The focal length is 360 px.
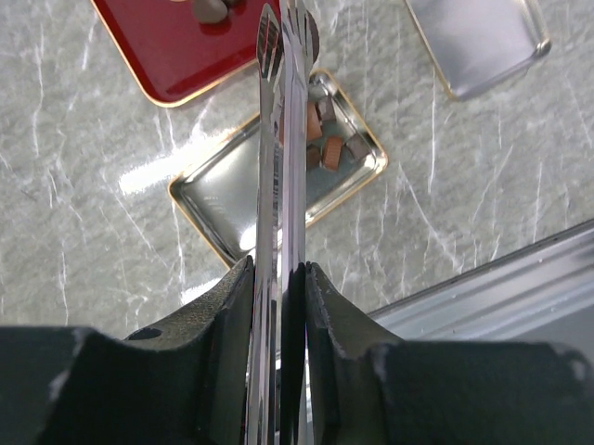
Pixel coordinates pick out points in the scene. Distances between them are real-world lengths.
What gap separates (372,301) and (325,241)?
91 mm

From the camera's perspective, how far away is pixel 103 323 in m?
0.41

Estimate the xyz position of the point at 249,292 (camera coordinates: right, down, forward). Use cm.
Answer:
(-1.6, 2.4, 12.7)

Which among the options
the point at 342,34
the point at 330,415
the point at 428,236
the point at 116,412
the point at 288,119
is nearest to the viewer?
the point at 116,412

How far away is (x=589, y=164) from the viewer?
0.41 metres

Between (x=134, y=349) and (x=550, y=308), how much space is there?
0.52 meters

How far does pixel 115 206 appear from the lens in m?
0.39

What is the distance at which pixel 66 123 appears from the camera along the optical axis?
14.87 inches

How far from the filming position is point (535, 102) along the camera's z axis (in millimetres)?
397

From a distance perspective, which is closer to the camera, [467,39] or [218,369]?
[218,369]

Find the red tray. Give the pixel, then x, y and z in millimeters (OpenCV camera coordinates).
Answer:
[177, 56], at (-121, -174, 371)

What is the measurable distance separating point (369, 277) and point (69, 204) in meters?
0.34

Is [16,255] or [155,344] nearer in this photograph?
[155,344]

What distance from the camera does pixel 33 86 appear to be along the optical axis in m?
0.37

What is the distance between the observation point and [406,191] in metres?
0.41

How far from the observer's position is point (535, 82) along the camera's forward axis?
394mm

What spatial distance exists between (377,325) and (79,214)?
40.2 cm

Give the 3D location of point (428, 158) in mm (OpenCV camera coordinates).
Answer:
(147, -73, 401)

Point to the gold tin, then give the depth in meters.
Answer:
(224, 198), 0.395 meters
